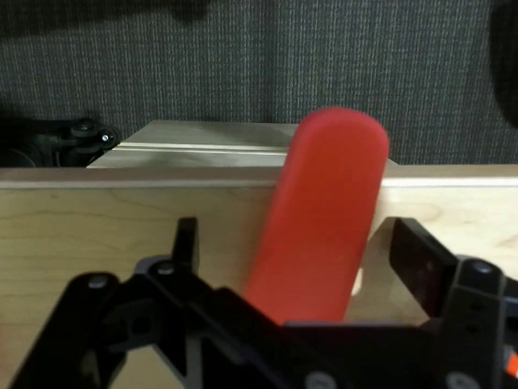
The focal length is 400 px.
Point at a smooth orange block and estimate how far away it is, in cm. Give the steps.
Location: (319, 218)
Edge pixels: (271, 203), (368, 232)
Span in the image = √((368 − 271)² + (232 − 203)²) = 101 px
Actual span ≈ 3.9 cm
Distance = focal length × actual span / span in the image = 400 × 3.9 / 101 = 15.4 cm
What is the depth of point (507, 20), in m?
0.85
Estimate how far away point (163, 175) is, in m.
0.17
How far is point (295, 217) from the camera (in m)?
0.15
